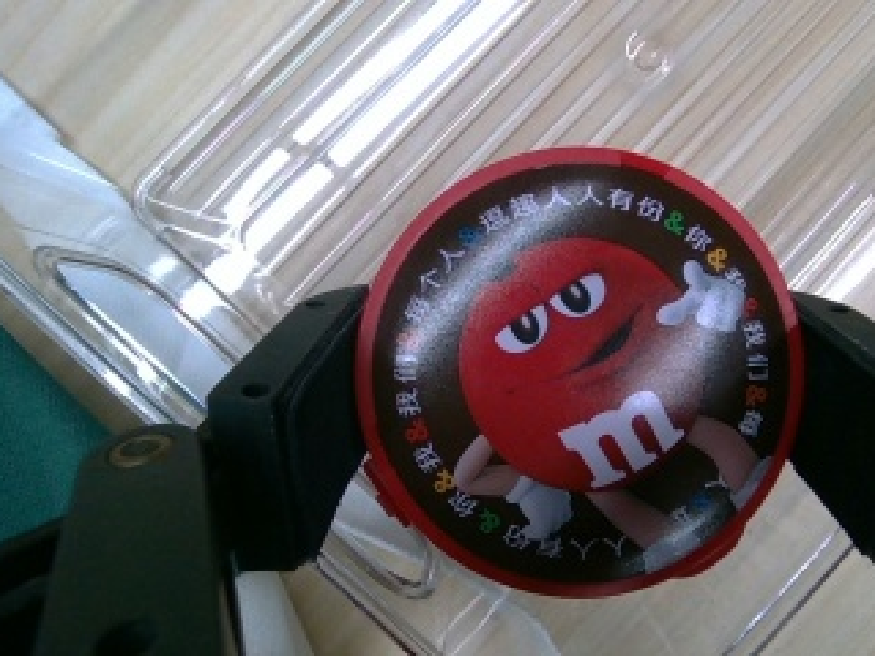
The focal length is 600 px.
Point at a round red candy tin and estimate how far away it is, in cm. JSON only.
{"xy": [578, 386], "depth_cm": 7.3}
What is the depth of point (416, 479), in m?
0.074
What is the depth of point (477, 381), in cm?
7.4
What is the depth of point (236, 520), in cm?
7.0
